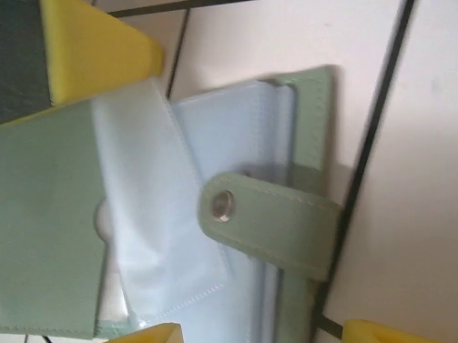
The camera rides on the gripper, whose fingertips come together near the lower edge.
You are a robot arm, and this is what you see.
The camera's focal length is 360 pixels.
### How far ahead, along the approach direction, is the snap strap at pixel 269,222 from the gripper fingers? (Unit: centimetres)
Approximately 2.4 centimetres.

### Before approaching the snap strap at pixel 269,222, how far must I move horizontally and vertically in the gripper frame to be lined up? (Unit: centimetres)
Right by 0.2 centimetres and up by 2.2 centimetres.

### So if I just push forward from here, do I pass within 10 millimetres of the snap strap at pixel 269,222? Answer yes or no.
no

